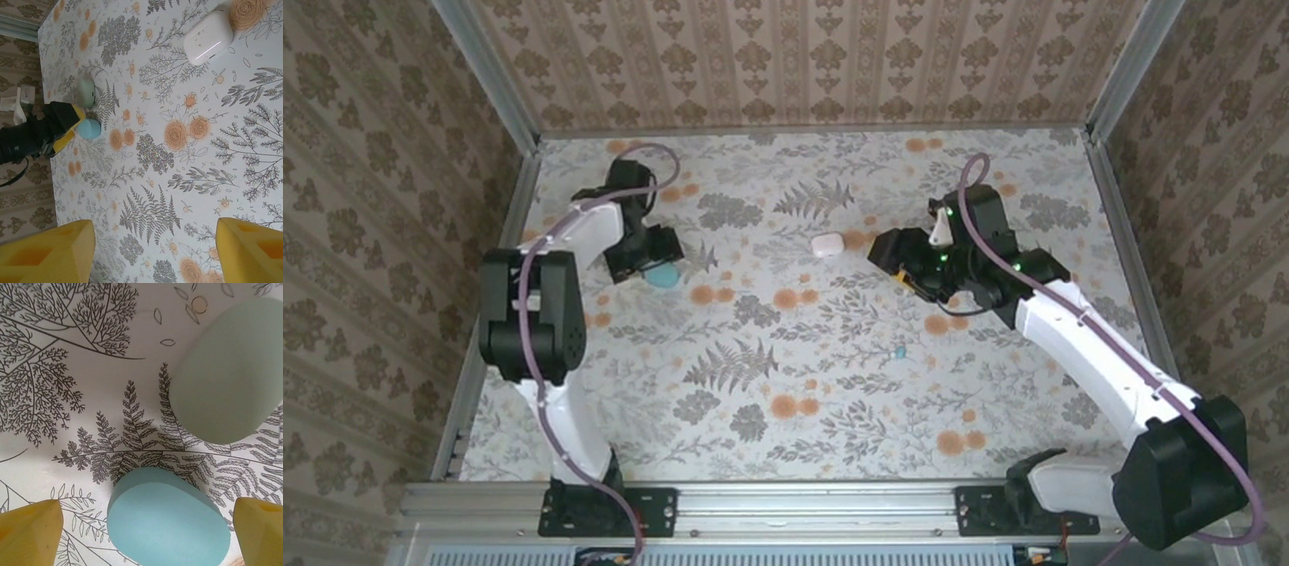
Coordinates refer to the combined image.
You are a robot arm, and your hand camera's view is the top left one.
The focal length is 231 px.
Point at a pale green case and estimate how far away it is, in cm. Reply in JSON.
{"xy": [86, 91], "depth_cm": 45.9}
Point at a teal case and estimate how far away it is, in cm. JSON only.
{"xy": [88, 127], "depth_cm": 45.6}
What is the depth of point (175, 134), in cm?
32.7
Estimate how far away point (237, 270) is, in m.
0.072
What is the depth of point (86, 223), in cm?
8.5
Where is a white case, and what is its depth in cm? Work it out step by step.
Position in the image: (208, 37)
Opposite edges: (186, 52), (228, 23)
Apparent span = √((228 - 186)² + (52 - 23)²) = 51 px
True span ≈ 5.6 cm
Distance from the camera = focal length · true span / apparent span = 231 · 5.6 / 51 = 25.4 cm
